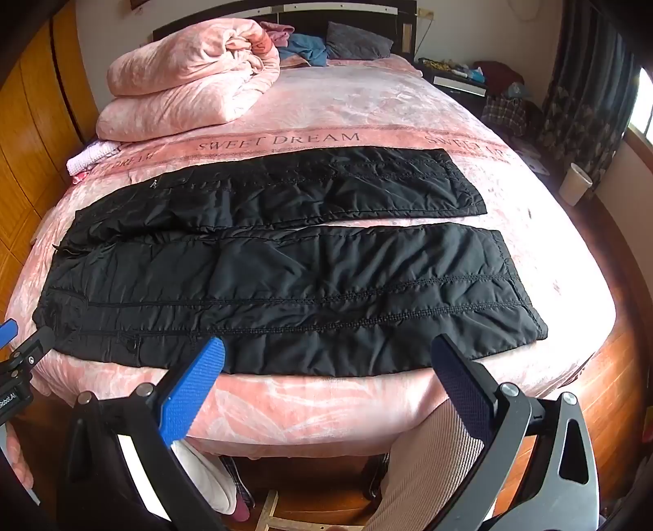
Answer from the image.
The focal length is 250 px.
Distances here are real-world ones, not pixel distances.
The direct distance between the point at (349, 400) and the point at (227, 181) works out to 0.40 meters.
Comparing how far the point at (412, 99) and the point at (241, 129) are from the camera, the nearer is the point at (241, 129).
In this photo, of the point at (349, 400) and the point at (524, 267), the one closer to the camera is the point at (349, 400).
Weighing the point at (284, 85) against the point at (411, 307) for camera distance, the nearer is the point at (411, 307).
